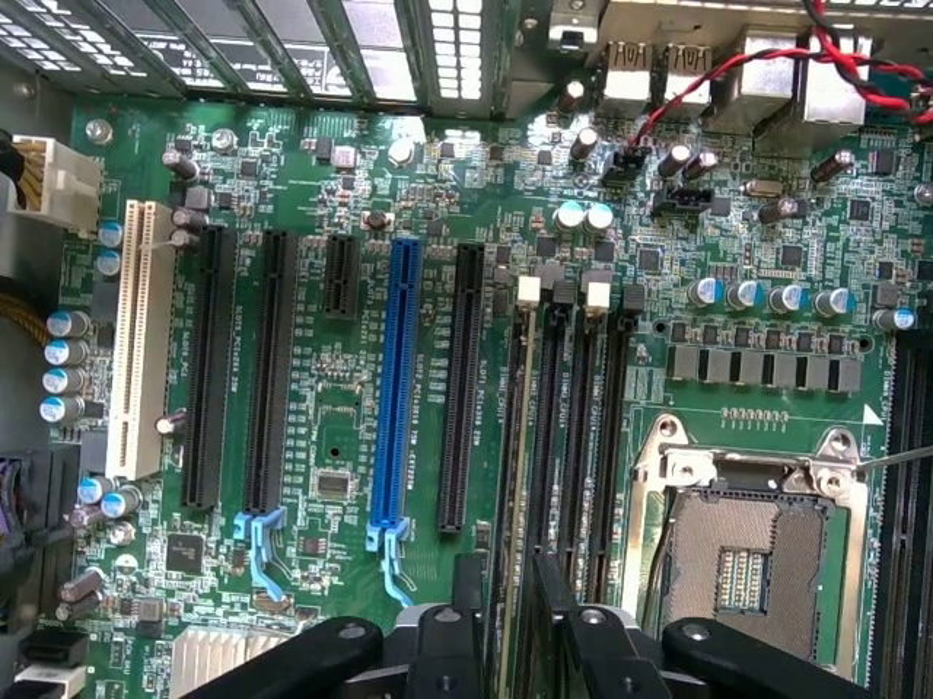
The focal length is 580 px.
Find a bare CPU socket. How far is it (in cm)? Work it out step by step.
Location: (758, 561)
Edges: (629, 529), (863, 549)
Apparent size = √((863 - 629)² + (549 - 529)²) = 235 px
Real size ≈ 7.7 cm
Distance from the camera = focal length × real size / apparent size = 580 × 7.7 / 235 = 19.0 cm
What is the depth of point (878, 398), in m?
0.186
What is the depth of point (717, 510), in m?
0.186
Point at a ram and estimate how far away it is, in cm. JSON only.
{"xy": [512, 436], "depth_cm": 18.7}
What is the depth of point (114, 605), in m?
0.189
